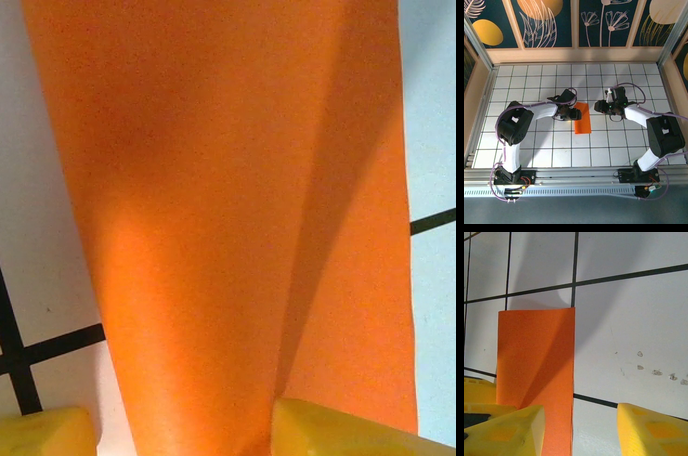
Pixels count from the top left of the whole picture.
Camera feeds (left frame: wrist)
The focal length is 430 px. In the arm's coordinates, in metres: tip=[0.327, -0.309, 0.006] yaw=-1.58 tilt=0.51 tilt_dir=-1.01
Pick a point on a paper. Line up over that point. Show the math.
Paper: at (234, 217)
Where the gripper would land: (173, 418)
Offset right in the image ≈ 0.014 m
Offset up in the image ≈ 0.043 m
Image right, in the arm's axes = (cos(yaw), sin(yaw)) = (cos(-1.58), sin(-1.58)) = (-0.009, -1.000)
Image up, in the arm's axes = (-sin(yaw), cos(yaw)) = (1.000, -0.009)
Move = offset right × image right + offset up × image up = 0.014 × (-0.009, -1.000) + 0.043 × (1.000, -0.009) = (0.043, -0.014) m
New position = tip + move = (0.327, -0.309) + (0.043, -0.014) = (0.370, -0.323) m
Distance to move = √(0.043² + (-0.014)²) = 0.045 m
Lined up to begin with (within 0.02 m)? 0.045 ≥ 0.02, so no
